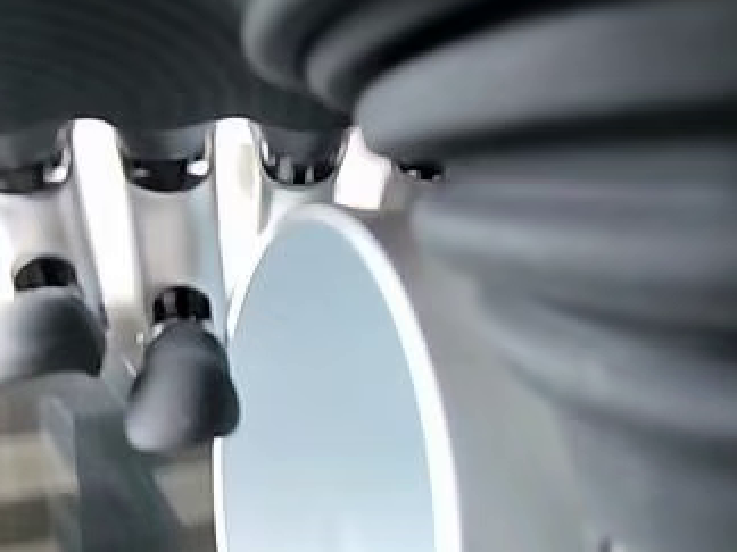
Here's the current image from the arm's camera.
Input: Looking at this photo, what's the depth of pixel (647, 534)?
Output: around 2.5 in
Input: Work out how much farther pixel (46, 316) lies from the camera than pixel (494, 162) does.
Output: around 2.6 in
Input: How far away does pixel (71, 5) sit from the point where this was shot?
Output: around 2.8 in
Input: Find the distance between pixel (410, 46) and pixel (494, 162).
Output: around 0.5 in
